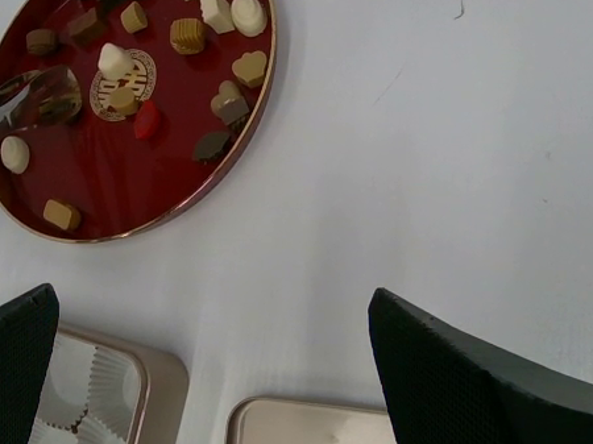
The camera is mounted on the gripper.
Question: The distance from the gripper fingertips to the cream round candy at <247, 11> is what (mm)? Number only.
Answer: 327

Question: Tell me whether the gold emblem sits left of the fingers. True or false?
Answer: true

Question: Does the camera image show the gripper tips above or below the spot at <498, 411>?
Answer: above

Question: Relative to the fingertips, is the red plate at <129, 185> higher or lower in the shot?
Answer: higher

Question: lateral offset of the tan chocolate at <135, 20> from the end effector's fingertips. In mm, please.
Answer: 75 left

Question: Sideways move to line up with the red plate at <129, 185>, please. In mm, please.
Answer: 74 left

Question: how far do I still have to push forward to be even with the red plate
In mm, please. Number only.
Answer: 227

